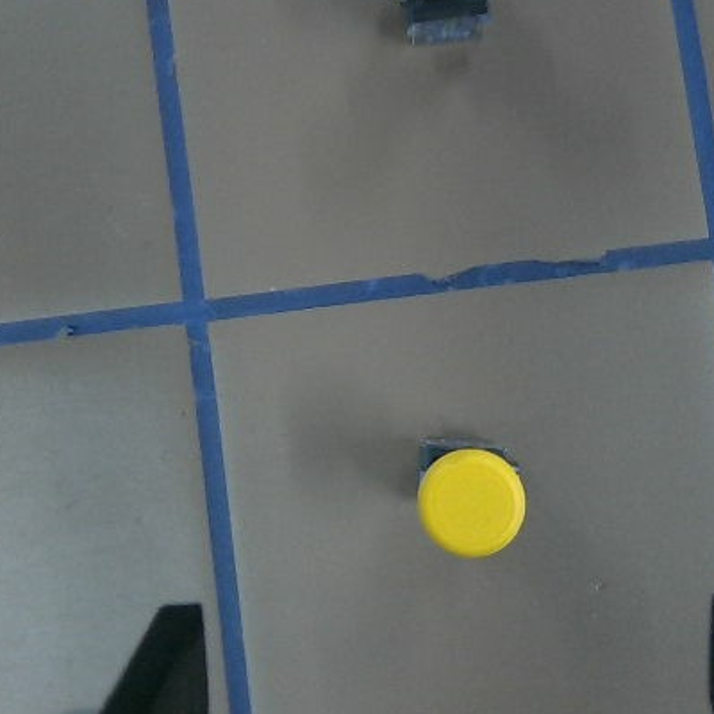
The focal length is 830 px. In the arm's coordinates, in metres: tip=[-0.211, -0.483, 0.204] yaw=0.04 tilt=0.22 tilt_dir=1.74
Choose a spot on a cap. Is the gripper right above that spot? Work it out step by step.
Cap: at (472, 497)
Where the gripper would land: (438, 521)
Gap right in the picture ≈ 0.011 m
Gap up in the picture ≈ 0.009 m
Picture right, in the arm's axes = (cos(yaw), sin(yaw)) = (cos(0.04), sin(0.04)) = (0.999, 0.040)
Picture up, in the arm's axes = (-sin(yaw), cos(yaw)) = (-0.040, 0.999)
Move = gap right × picture right + gap up × picture up = 0.011 × (0.999, 0.040) + 0.009 × (-0.040, 0.999) = (0.011, 0.009) m
New position = tip + move = (-0.211, -0.483) + (0.011, 0.009) = (-0.200, -0.474) m
Length of the move = √(0.011² + 0.009²) = 0.014 m
Lined up (within 0.02 m)? 0.014 < 0.02, so yes
